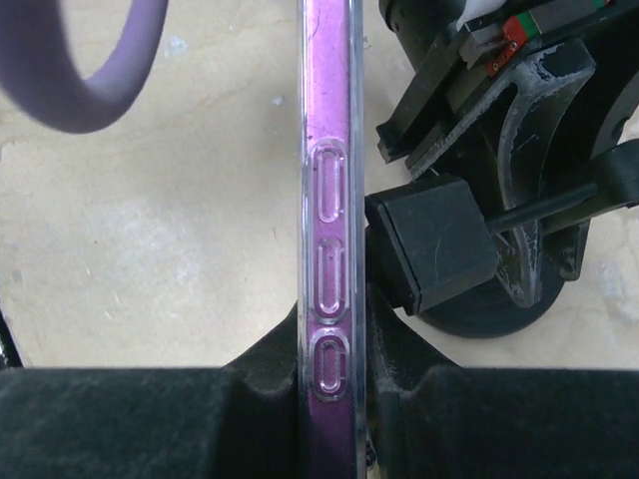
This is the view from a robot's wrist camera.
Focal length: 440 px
Prompt: Compute the depth of the surface at <359, 263> in camera coordinates.
[A] 4 centimeters
[B] 8 centimeters
Response: B

Prompt: Of the surface at <142, 168> and the surface at <621, 254>, which has the smaller depth?
[A] the surface at <621, 254>
[B] the surface at <142, 168>
Response: A

Prompt: Camera-to-surface at <231, 100> range?
[A] 20 centimeters
[B] 30 centimeters
Response: B

Prompt: Depth of the surface at <0, 254> from the viewer?
[A] 30 centimeters
[B] 17 centimeters
Response: A

Prompt: Given 10 centimeters, is the surface at <210, 291> nearer the camera than that?
[A] No
[B] Yes
Response: A

